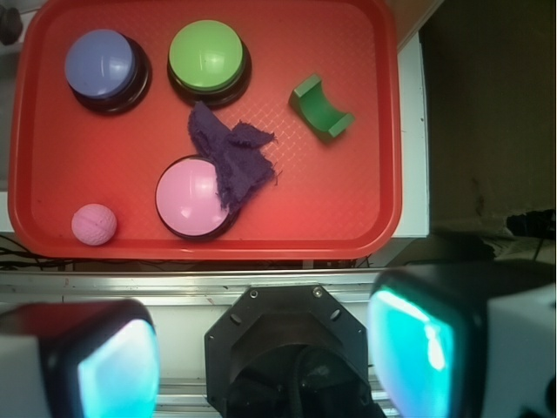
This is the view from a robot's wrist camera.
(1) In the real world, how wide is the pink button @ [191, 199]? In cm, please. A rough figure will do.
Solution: Roughly 6 centimetres.
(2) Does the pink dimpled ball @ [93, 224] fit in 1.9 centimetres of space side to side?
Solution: No.
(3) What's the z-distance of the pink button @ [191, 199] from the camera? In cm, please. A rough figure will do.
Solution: Roughly 26 centimetres.
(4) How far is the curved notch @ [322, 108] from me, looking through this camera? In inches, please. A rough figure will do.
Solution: Roughly 11 inches.
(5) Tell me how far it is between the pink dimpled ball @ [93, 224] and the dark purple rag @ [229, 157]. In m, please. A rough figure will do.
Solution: Roughly 0.14 metres.
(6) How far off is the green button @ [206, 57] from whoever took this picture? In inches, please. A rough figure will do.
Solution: Roughly 10 inches.
